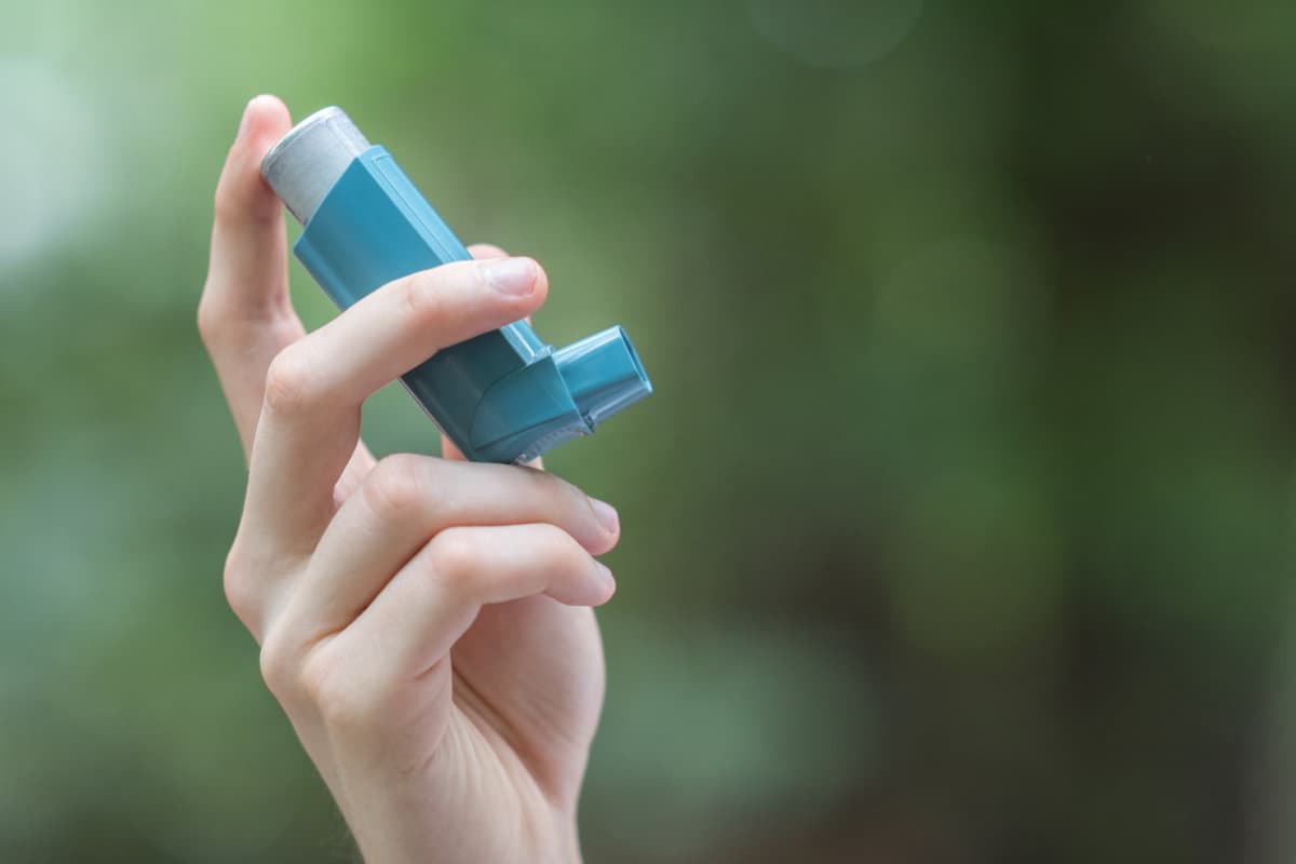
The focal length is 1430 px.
Query: what is distance between the spot at pixel <510, 656> and the inhaler plastic casing at pixel <408, 240>
[centimeters]
Result: 12.1 cm
Query: In this picture, how far from the camera is the spot at pixel <266, 269>, in centimeters?
Result: 35.5 cm
Query: For this image, is the inhaler plastic casing less than 50 cm away from the camera?
Result: Yes
Query: Which lies at a shorter distance from the camera: the spot at pixel <510, 656> or the spot at pixel <480, 431>?
Result: The spot at pixel <480, 431>
Query: Determine whether the spot at pixel <390, 251> is positioned at a distance of less than 20 cm from the camera.
Result: No
Query: dist the spot at pixel <390, 251> to the spot at pixel <480, 431>, in centimeters?
Result: 4.3 cm
